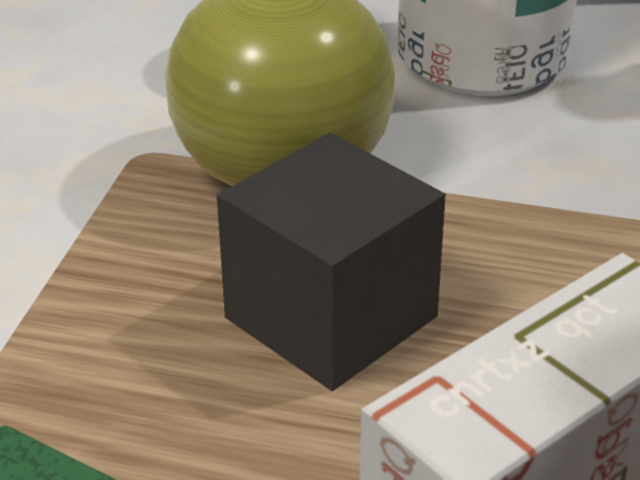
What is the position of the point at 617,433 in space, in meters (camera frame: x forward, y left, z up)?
(0.250, -0.058, -0.038)

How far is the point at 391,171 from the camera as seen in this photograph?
0.38 meters

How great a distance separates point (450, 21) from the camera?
1.575 ft

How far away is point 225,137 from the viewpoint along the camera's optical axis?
1.340ft

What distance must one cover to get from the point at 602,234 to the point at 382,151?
0.09 meters

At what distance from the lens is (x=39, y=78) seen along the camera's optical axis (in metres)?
0.52

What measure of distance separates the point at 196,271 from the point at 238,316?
0.03 m

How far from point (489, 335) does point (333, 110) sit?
6.46 inches

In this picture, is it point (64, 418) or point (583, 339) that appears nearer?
point (583, 339)

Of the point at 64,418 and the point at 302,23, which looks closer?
the point at 64,418

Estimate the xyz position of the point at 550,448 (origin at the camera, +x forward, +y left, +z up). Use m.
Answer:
(0.233, -0.042, -0.038)

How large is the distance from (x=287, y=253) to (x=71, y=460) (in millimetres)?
82

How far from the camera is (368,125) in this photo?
0.42 meters

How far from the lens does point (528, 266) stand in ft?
1.36

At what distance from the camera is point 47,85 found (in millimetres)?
510

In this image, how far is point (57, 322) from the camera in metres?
0.39

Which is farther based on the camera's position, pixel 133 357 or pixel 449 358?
pixel 133 357
